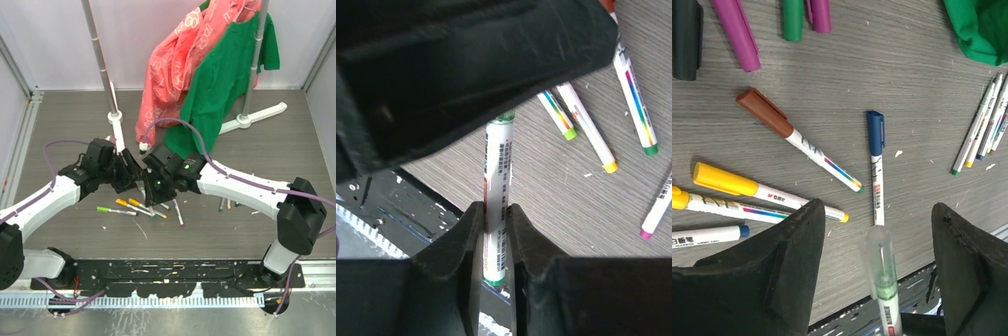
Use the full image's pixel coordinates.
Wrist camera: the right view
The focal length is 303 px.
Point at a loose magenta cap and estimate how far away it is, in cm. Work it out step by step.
Pixel: (736, 34)
Edges: (728, 37), (749, 27)
Apparent span = √((749 − 728)² + (37 − 27)²) = 23 px
Actual span ≈ 1.3 cm
Distance from the camera = focal length × actual span ÷ apparent span = 303 × 1.3 ÷ 23 = 17.1 cm
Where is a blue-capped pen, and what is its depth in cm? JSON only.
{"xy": [875, 133], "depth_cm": 26.8}
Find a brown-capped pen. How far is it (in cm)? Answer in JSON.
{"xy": [764, 111], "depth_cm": 19.2}
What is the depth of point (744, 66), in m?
0.176
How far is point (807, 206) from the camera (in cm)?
13.0
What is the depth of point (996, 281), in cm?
6.3
